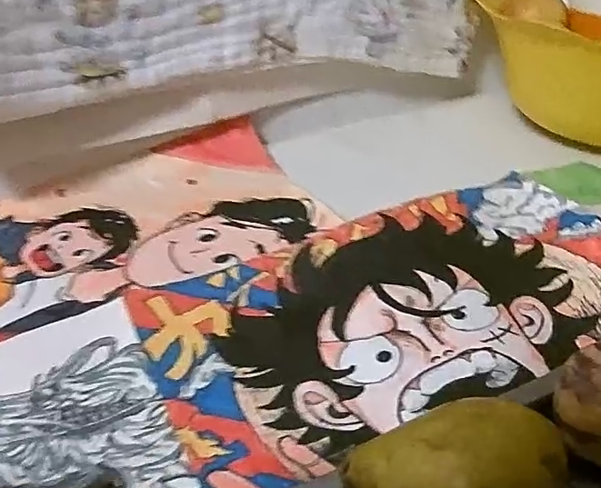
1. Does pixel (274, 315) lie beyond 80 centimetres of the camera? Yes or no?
no
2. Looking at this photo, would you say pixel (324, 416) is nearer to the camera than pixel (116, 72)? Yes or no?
yes
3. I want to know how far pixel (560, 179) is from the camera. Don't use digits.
forty-three centimetres
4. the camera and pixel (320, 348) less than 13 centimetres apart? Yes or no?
no
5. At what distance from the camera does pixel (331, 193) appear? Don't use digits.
forty-five centimetres
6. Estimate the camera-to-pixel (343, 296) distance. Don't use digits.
thirty-four centimetres
